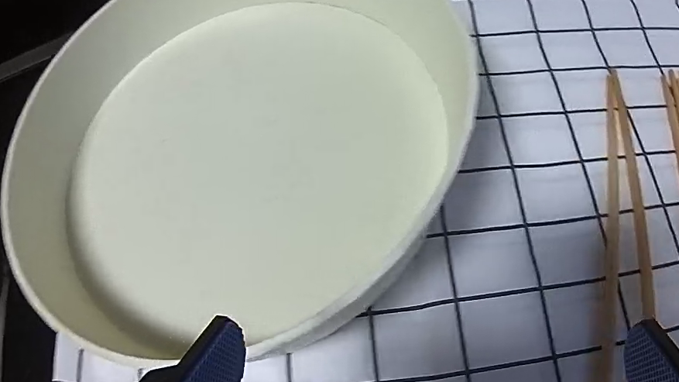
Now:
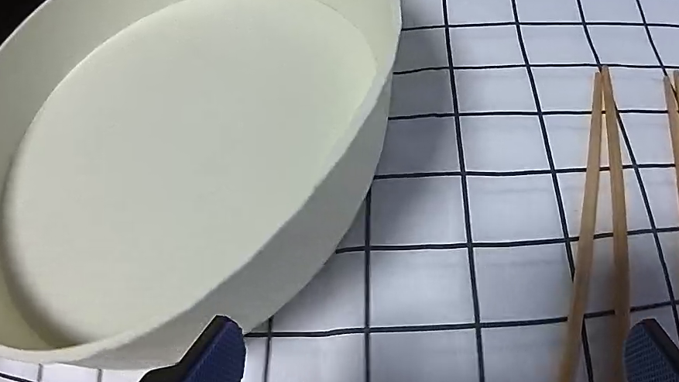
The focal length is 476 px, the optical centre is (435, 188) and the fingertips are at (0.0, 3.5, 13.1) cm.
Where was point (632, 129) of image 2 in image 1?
[640, 122]
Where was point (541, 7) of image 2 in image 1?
[556, 16]
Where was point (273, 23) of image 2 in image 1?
[324, 37]
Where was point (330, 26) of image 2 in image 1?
[380, 40]
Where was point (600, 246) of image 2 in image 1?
[624, 220]
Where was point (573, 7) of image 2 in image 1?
[582, 15]
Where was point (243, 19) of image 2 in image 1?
[293, 33]
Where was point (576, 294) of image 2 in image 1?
[610, 258]
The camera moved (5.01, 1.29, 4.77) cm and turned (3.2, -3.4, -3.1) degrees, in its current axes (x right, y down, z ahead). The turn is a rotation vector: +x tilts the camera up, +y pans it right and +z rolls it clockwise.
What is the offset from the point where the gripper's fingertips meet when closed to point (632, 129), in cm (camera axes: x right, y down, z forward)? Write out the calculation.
Match in image 1: (640, 122)
Lens distortion: too large to triangulate
Estimated depth: about 25.5 cm
Right of the camera: about 11.3 cm
Down from the camera: about -3.4 cm
From the fingertips = (right, down, depth) - fingertips = (11.3, -3.4, 25.5) - (0.0, 3.5, 13.1) = (11.3, -6.9, 12.4) cm
Is that point where the fingertips would close? no
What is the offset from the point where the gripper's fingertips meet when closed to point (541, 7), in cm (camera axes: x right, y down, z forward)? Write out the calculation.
Match in image 1: (556, 16)
Lens distortion: large, but it has little effect on this depth
Corrected for the turn = (556, 16) rotated by (-3.2, 3.4, 3.1) degrees = (593, 50)
Parallax in x = 593 - 541 = 52 px
Pixels from centre = 593 - 435 = 158 px
Depth = (focal length * move right - pixels from centre * move ahead) / parallax = (476 * 5.01 - 158 * 4.77) / 52 = (2384.76 - 753.66) / 52 = 1631.1 / 52 = 31.4 cm
Right of the camera: about 7.5 cm
Down from the camera: about -12.8 cm
From the fingertips = (right, down, depth) - fingertips = (7.5, -12.8, 31.4) - (0.0, 3.5, 13.1) = (7.5, -16.3, 18.3) cm
Is that point where the fingertips would close? no
